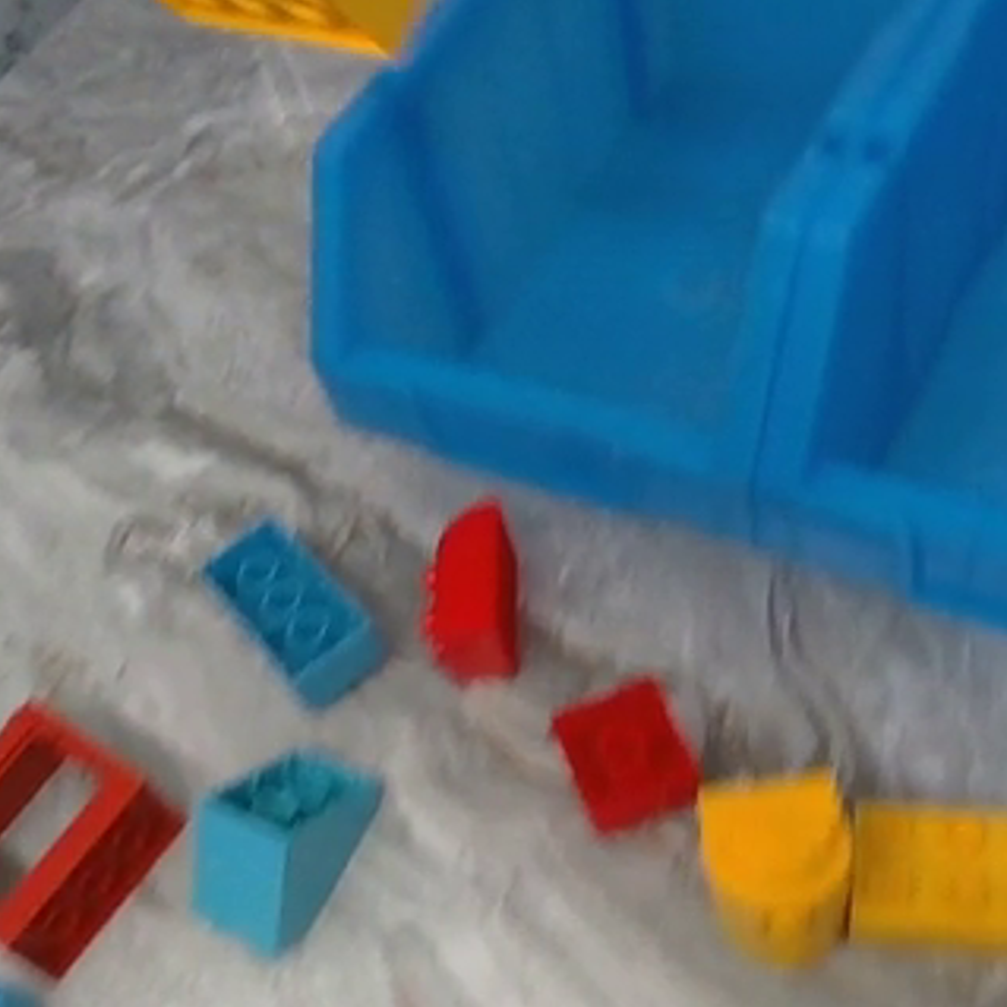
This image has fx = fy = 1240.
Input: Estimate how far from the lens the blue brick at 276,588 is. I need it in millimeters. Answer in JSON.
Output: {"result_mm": 401}
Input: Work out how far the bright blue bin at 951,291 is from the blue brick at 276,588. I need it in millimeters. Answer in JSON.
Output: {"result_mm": 233}
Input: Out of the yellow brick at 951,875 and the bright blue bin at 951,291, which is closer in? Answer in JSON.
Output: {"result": "yellow brick"}
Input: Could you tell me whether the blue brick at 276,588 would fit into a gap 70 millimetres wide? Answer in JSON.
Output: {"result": true}
